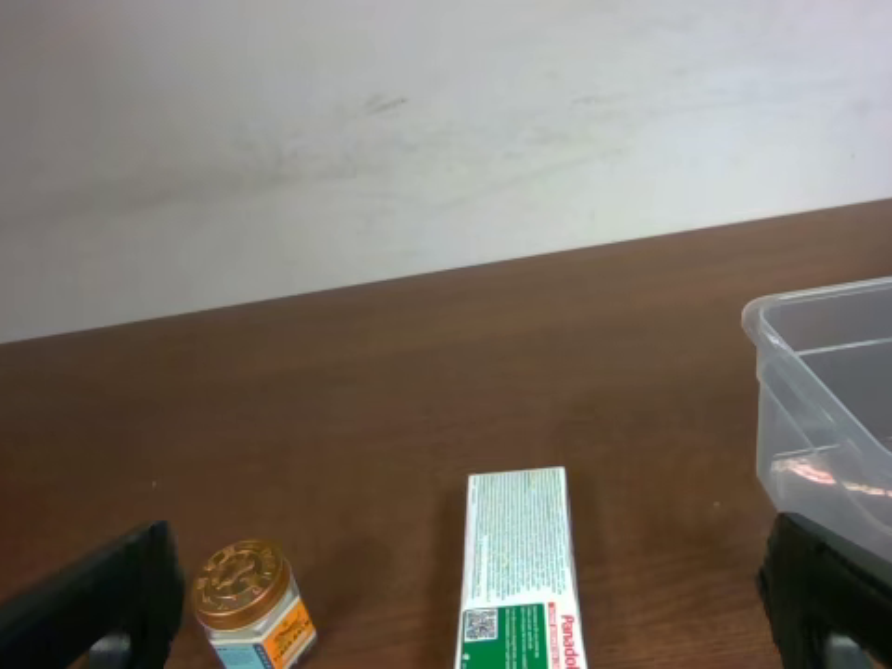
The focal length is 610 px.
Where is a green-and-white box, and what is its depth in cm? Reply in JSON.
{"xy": [519, 603], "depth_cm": 24.7}
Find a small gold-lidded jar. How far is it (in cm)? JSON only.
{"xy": [246, 601], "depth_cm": 23.9}
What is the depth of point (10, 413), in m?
0.507
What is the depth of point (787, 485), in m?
0.291
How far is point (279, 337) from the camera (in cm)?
55.4
